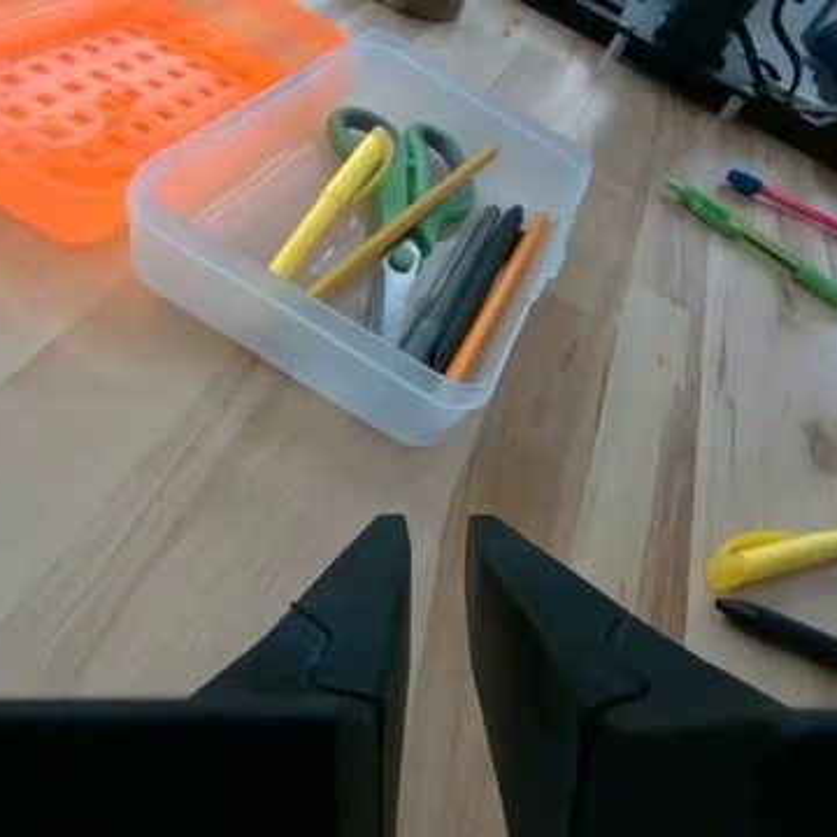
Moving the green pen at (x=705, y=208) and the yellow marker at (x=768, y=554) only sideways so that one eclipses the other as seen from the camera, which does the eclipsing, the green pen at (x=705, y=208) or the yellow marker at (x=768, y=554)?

the yellow marker

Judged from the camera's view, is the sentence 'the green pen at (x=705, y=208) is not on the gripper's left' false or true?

true

